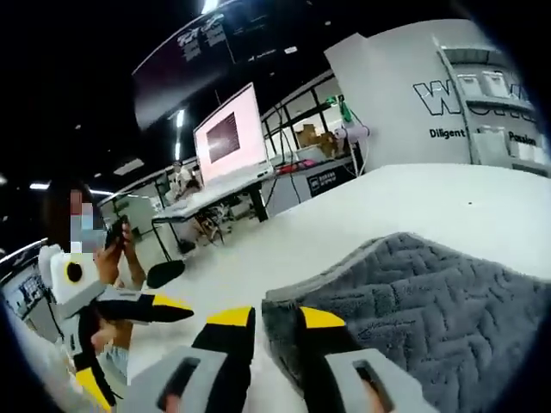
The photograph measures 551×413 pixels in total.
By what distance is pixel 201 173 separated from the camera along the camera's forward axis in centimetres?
59.5

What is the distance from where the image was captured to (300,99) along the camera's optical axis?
334.9 cm

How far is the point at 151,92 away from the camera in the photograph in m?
0.403

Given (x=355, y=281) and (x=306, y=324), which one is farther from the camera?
(x=355, y=281)

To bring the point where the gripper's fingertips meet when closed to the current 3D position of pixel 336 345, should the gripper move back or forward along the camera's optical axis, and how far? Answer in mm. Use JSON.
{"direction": "back", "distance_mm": 63}

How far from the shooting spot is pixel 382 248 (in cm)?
16.2

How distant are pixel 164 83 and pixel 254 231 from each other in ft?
1.920

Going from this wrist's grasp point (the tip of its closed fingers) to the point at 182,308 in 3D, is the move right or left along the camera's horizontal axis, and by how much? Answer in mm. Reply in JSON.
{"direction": "left", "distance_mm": 111}

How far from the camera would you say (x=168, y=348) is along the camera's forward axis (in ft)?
0.464

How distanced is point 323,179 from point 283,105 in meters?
2.910

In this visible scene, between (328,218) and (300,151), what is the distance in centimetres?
243.4

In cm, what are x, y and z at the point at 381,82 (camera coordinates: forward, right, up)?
(155.5, 139.8, 183.9)

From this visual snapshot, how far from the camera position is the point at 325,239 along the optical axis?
30.3 cm

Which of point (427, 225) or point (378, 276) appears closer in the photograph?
point (378, 276)

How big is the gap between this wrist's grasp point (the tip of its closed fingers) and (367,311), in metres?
0.063

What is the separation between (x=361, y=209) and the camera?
0.379m

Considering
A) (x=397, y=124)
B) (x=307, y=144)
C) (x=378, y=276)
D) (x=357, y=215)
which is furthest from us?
(x=307, y=144)

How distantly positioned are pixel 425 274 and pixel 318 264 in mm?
147

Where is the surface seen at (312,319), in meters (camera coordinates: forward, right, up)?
(0.088, 0.020, -0.055)

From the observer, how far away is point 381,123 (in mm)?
1878

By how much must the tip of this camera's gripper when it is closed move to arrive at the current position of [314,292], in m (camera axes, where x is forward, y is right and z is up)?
(0.011, 0.020, -0.004)

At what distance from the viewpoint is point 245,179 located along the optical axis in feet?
1.255

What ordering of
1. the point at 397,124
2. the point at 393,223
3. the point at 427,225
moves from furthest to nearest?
the point at 397,124, the point at 393,223, the point at 427,225

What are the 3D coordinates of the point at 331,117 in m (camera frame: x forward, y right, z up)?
(3.014, 1.068, 2.020)

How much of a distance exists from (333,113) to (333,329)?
3.720 metres

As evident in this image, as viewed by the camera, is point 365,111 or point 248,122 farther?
point 365,111

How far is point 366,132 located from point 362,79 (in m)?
0.885
